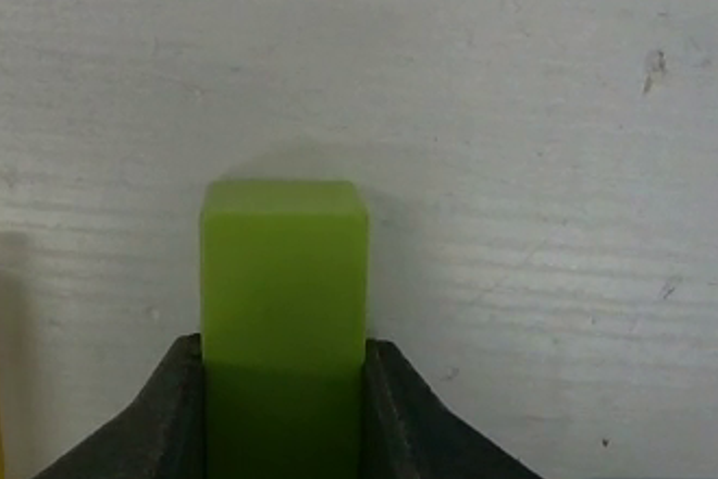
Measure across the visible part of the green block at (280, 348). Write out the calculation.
Real span ≈ 2.3 cm
Edges: (203, 348), (364, 348)
Apparent span = 364 - 203 = 161 px
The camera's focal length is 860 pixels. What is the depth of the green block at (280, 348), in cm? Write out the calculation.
Depth = focal length * real span / apparent span = 860 * 2.3 / 161 = 12.3 cm
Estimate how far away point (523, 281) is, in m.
0.148
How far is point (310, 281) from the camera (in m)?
0.122
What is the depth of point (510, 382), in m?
0.153
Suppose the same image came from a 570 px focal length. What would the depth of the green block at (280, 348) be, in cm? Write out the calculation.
Depth = focal length * real span / apparent span = 570 * 2.3 / 161 = 8.1 cm
